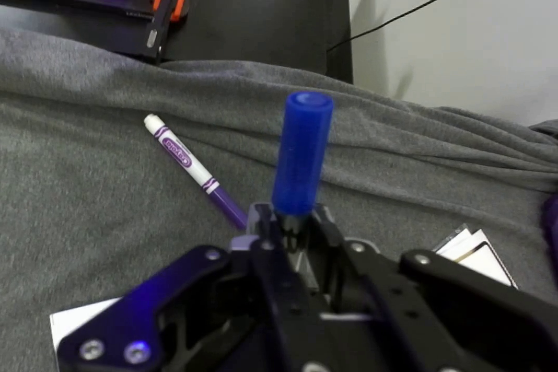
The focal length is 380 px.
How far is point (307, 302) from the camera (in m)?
0.093
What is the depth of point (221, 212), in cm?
35.8
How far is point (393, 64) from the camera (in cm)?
90.0
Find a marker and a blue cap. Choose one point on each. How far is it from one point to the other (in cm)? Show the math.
Marker: pixel (155, 126), depth: about 35.6 cm
Blue cap: pixel (309, 106), depth: about 14.0 cm
Gap across the image: about 9.9 cm
Depth gap = 35.6 - 14.0 = 21.6 cm
Distance = sqrt(gap across the image^2 + depth gap^2) = sqrt(9.9^2 + 21.6^2) = 23.8 cm
